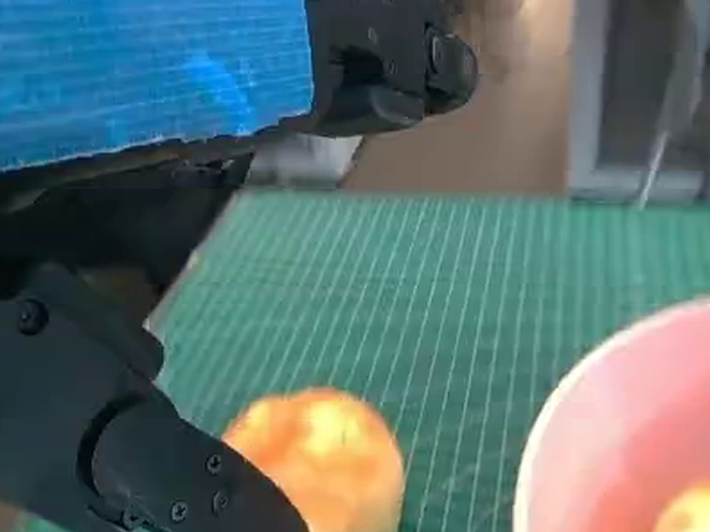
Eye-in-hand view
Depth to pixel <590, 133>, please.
59.4 inches
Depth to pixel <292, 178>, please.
66.6 inches
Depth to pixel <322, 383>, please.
13.9 inches
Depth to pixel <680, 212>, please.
16.7 inches
